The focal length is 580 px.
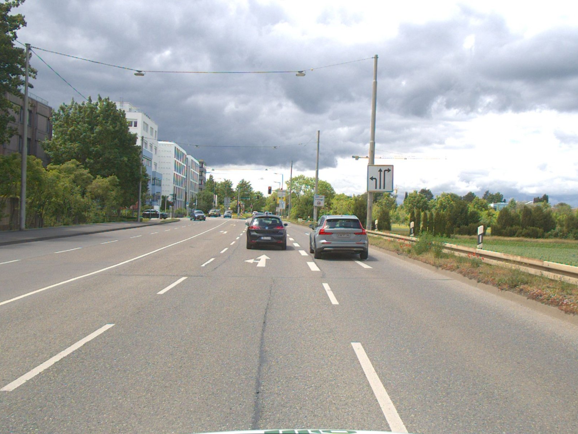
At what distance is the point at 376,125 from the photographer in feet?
112

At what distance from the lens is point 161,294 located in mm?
10764

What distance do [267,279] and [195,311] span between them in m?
4.79

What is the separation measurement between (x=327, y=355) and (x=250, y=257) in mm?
14149

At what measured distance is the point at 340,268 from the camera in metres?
16.7

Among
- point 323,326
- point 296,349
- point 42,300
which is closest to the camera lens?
point 296,349

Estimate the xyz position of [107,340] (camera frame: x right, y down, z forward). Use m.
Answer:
(-2.18, 1.42, 6.99)

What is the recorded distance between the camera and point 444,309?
9.62 m

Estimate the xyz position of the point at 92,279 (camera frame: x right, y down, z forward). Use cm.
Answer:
(-440, 134, 1302)

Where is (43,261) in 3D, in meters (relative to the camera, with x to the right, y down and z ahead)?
(-7.49, 1.28, 17.69)

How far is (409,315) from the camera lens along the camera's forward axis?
9022 millimetres

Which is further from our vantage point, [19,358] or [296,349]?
[296,349]

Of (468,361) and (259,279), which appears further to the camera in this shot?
(259,279)

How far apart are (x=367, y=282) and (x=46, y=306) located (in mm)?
6870

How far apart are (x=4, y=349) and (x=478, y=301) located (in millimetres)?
7773

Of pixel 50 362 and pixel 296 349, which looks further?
pixel 296 349

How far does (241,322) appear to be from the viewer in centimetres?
815

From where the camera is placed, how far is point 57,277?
524 inches

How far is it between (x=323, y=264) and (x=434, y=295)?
700 centimetres

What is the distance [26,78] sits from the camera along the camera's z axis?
106ft

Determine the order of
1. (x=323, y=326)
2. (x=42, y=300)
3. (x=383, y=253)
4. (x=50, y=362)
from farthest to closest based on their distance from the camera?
(x=383, y=253) > (x=42, y=300) > (x=323, y=326) > (x=50, y=362)

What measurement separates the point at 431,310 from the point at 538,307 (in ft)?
6.52

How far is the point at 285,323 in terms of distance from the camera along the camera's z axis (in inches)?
323
